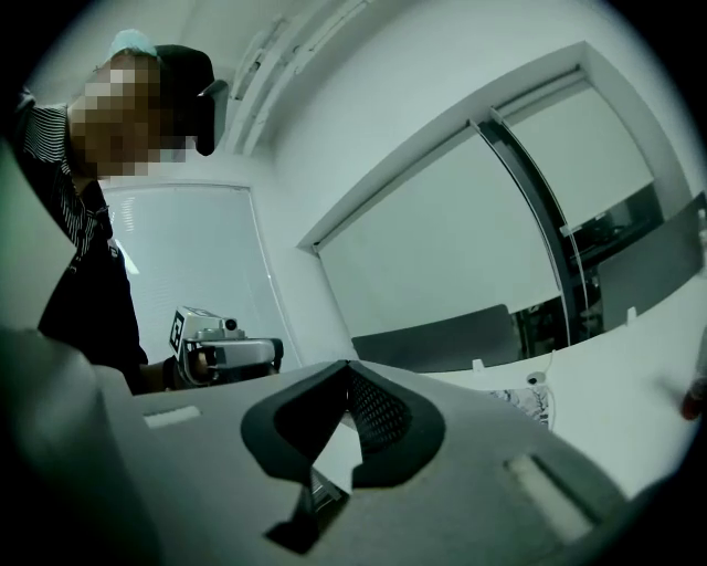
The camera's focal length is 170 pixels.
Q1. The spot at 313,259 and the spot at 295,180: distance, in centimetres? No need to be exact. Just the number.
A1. 63

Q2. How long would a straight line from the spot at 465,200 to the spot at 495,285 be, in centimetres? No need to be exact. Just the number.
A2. 40

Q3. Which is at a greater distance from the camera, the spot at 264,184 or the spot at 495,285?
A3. spot at 264,184

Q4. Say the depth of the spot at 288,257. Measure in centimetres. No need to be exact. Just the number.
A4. 117

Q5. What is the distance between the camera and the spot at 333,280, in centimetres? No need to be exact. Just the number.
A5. 125

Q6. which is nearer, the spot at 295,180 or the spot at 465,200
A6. spot at 465,200

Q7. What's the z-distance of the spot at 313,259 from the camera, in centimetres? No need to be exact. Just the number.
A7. 130

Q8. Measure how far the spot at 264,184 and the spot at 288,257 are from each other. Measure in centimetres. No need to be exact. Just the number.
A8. 71

